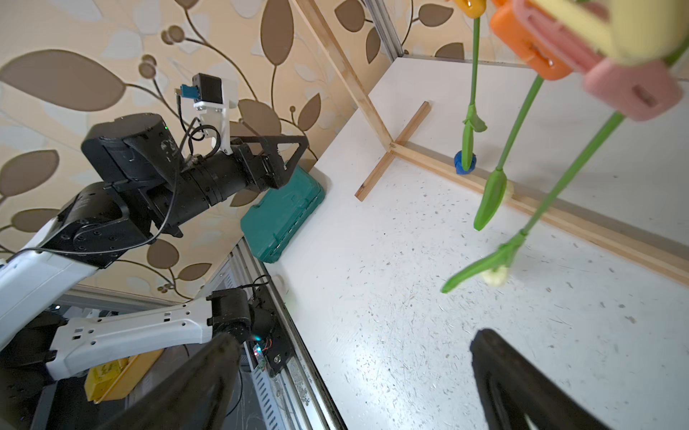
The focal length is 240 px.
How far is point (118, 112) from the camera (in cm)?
49.4
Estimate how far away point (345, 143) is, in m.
0.705
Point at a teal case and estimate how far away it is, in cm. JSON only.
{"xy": [271, 221], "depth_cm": 65.5}
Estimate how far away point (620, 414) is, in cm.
25.8
